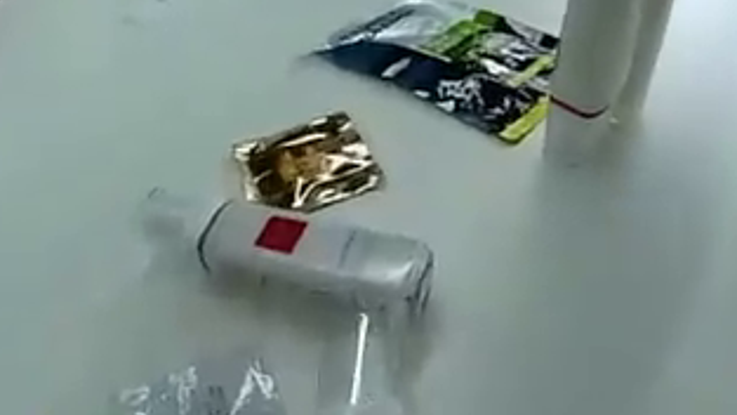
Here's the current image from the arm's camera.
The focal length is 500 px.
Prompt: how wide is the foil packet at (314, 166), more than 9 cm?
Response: Nope.

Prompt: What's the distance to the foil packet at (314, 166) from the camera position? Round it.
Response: Maybe 23 cm.

